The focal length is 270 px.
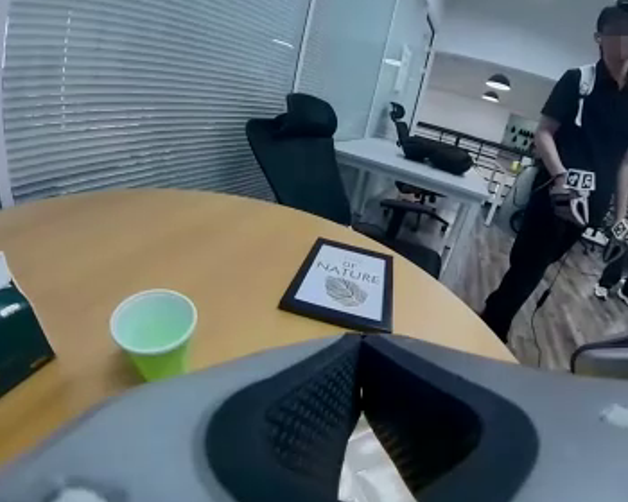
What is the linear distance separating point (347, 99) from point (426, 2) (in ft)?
6.789

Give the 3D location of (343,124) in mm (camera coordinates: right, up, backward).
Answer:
(191, 876, -1734)

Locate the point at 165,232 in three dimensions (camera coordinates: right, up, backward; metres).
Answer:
(-0.271, 0.028, -0.476)

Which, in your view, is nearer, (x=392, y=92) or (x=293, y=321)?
(x=293, y=321)

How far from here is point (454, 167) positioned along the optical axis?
1472 mm

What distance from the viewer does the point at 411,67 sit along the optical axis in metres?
2.605

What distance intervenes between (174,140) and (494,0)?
4438mm

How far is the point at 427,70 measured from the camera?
10.532ft

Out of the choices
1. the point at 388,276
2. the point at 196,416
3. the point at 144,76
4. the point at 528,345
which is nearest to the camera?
the point at 196,416

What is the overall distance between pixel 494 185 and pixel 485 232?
895mm

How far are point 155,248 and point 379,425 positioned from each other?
44.6cm

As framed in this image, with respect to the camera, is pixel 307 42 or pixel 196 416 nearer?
pixel 196 416

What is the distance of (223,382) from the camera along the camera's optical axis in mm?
74

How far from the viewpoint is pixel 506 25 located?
2.342 metres

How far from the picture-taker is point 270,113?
1.096 metres

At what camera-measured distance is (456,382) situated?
66 millimetres

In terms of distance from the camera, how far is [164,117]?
0.716 m

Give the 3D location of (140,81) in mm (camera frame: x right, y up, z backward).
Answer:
(-492, 438, -601)

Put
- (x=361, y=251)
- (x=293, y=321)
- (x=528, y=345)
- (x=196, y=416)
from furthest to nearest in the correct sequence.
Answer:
(x=528, y=345)
(x=361, y=251)
(x=293, y=321)
(x=196, y=416)

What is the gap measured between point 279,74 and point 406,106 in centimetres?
261.3

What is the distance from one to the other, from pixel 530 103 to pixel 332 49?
12.188 feet

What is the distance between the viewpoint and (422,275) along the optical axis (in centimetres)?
48.3
